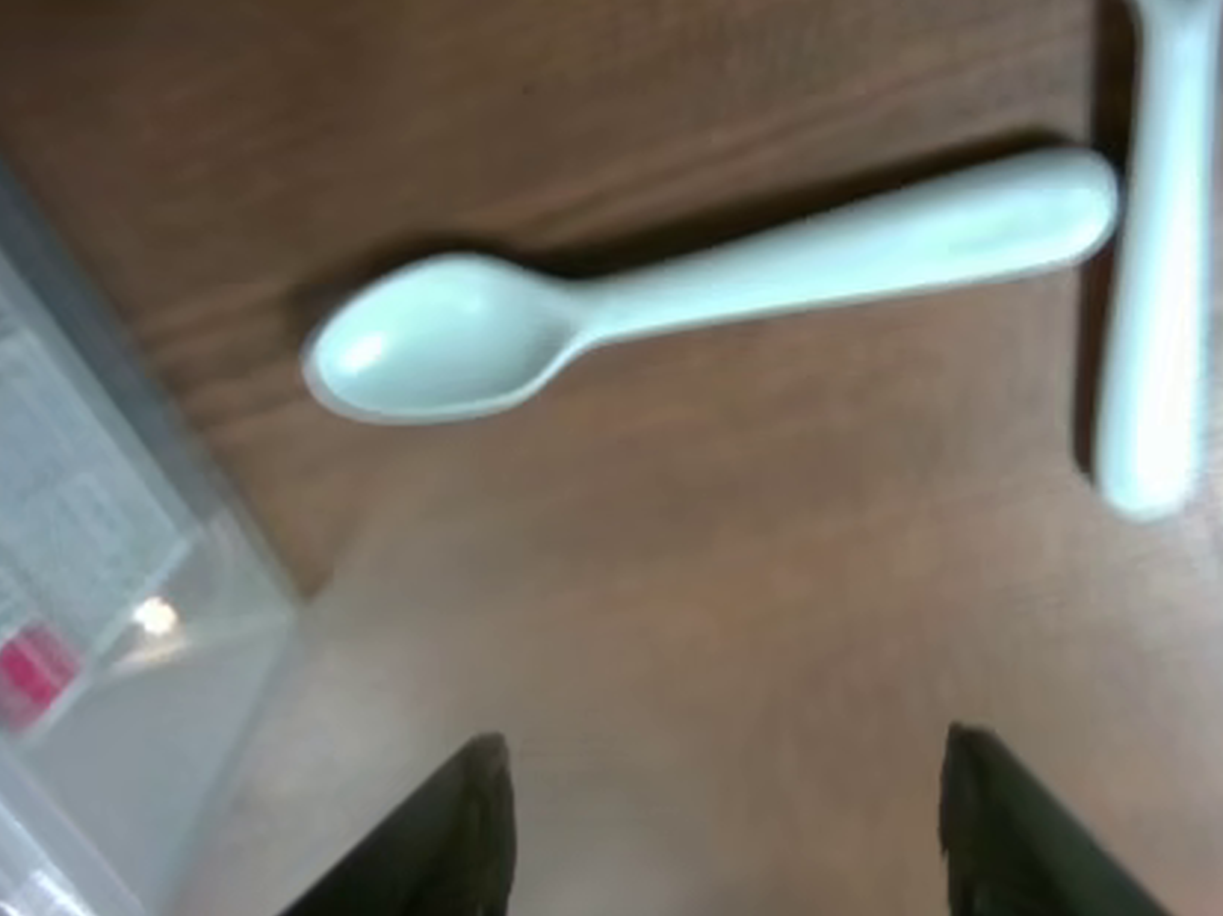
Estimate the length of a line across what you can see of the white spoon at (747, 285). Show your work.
Physical size ≈ 16.6 cm
Endpoints: (306, 361), (1112, 223)
Size in pixels = √((1112 - 306)² + (361 - 223)²) = 818 px
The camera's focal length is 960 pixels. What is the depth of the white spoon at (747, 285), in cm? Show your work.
Depth = focal length · physical size / size in pixels = 960 · 16.6 / 818 = 19.5 cm
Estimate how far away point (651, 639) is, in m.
0.24
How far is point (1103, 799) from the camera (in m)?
0.26
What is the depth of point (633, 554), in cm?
23.0
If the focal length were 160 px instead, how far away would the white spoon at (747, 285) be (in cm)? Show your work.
Depth = focal length · physical size / size in pixels = 160 · 16.6 / 818 = 3.2 cm
